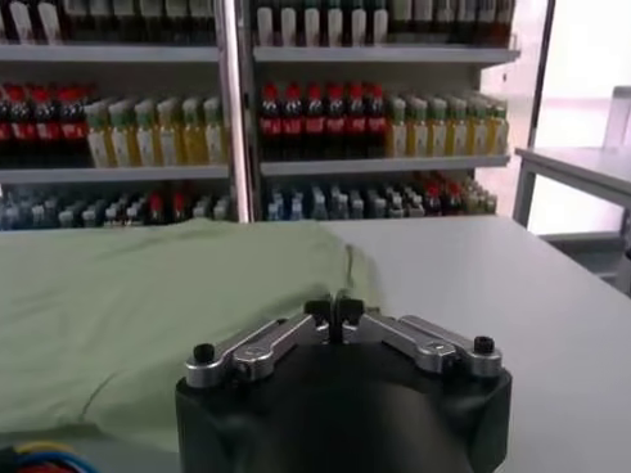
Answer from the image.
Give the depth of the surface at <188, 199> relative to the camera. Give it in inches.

59.4 inches

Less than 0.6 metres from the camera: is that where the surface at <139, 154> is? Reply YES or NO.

NO

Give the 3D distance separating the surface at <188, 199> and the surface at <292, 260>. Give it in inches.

42.4 inches

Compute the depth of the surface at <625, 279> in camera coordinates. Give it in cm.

90.4 centimetres

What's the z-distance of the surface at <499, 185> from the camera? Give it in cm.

189.1 centimetres

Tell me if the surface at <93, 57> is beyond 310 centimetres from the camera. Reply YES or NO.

NO

